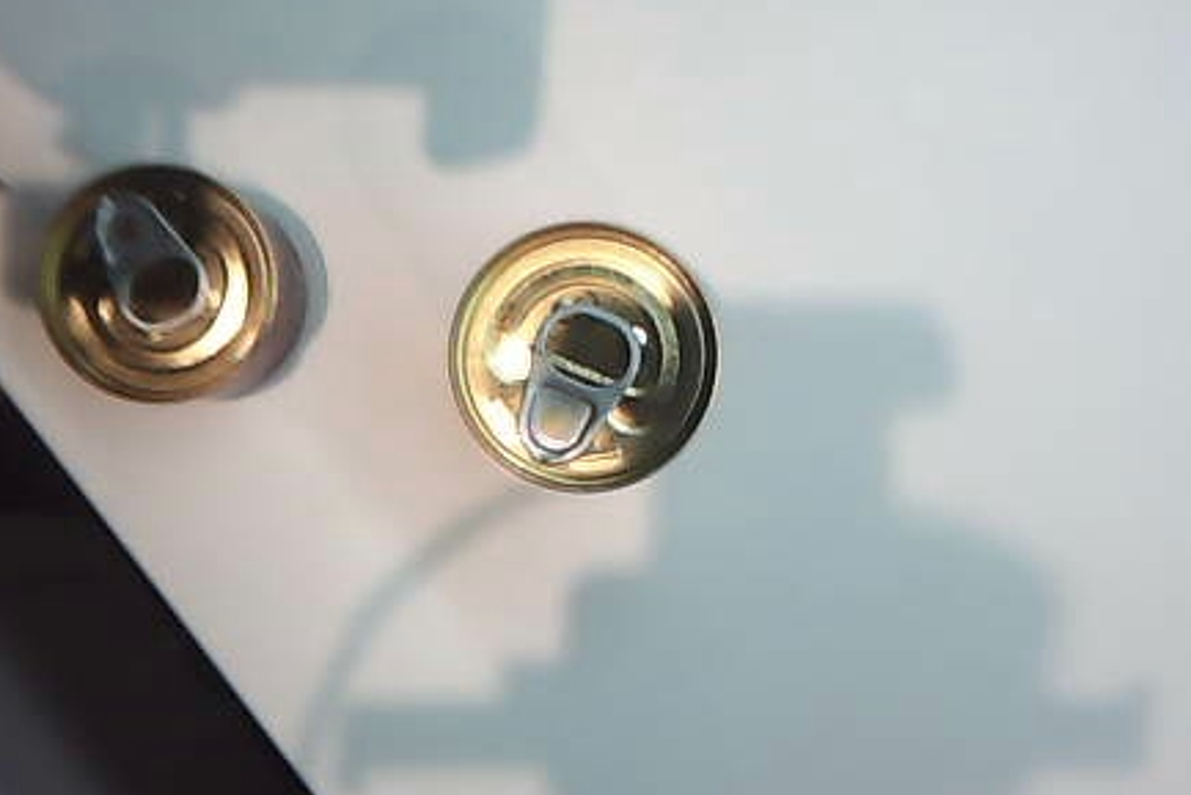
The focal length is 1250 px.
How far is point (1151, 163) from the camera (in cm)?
31.5
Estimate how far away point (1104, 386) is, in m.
0.316
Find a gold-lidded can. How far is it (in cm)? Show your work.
Position in the image: (581, 336)
Edges: (583, 224), (583, 491)
Apparent size = 491 - 224 = 267 px
Real size ≈ 5.4 cm
Distance = focal length × real size / apparent size = 1250 × 5.4 / 267 = 25.3 cm
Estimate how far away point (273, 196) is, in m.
0.321
